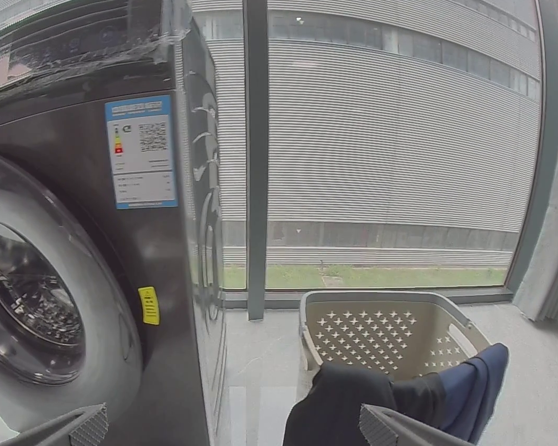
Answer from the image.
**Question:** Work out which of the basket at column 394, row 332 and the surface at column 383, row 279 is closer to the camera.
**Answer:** basket at column 394, row 332

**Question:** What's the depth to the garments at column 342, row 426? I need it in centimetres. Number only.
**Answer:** 34.6

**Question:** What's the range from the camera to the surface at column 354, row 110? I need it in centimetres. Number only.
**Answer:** 102.5

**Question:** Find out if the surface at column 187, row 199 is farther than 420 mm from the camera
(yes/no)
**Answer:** no

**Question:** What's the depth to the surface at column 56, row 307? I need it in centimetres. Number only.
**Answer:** 36.4

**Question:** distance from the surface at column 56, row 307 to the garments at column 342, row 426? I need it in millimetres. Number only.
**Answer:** 524

